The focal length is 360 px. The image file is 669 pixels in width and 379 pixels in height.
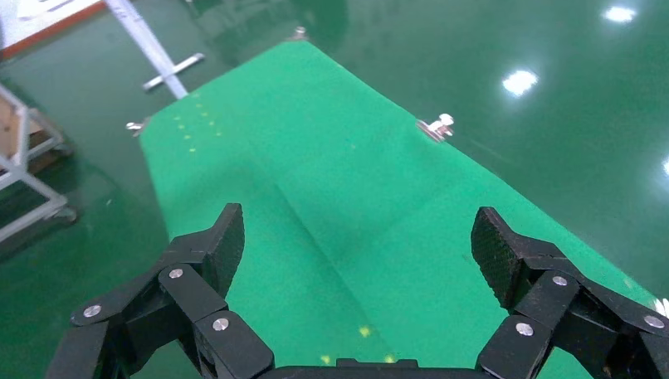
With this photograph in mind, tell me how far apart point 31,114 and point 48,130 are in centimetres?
14.2

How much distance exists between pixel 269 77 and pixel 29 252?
2143 mm

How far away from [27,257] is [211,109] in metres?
1.964

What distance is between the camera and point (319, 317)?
0.554m

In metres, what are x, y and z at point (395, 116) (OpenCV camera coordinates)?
(0.140, -0.167, 0.831)

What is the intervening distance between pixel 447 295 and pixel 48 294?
2.290m

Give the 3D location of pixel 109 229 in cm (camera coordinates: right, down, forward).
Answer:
(-132.0, 23.4, 211.2)

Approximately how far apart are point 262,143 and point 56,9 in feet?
17.321

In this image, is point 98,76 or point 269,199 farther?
point 98,76

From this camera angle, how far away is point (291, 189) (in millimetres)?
798

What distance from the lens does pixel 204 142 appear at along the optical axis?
1007 millimetres

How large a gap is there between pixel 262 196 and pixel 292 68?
1.540 ft

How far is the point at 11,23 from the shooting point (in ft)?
14.595

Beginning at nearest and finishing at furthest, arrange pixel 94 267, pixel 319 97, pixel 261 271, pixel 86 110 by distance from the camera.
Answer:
pixel 261 271
pixel 319 97
pixel 94 267
pixel 86 110

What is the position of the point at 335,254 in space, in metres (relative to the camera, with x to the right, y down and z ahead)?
(0.002, 0.113, 0.631)

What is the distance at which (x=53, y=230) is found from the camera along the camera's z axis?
89.20 inches

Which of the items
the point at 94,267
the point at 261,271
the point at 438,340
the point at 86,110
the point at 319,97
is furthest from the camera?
the point at 86,110

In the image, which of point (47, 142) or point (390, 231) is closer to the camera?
point (390, 231)

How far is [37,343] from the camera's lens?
5.839ft

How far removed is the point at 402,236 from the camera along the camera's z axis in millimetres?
574

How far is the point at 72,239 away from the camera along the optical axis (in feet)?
7.089

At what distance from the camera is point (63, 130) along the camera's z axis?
3001mm

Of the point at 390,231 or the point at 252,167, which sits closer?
the point at 390,231
